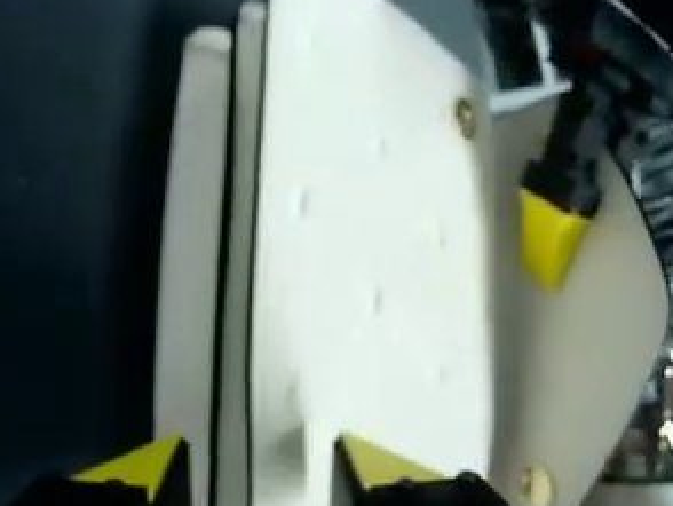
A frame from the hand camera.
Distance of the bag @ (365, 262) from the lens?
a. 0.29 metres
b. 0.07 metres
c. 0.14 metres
c.
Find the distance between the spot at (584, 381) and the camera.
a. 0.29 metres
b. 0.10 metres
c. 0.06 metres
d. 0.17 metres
d.
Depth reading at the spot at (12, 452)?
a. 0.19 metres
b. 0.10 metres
b.
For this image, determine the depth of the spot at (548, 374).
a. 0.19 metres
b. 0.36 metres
a.
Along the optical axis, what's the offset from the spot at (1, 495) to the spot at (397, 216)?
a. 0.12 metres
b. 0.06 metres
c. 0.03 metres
b.
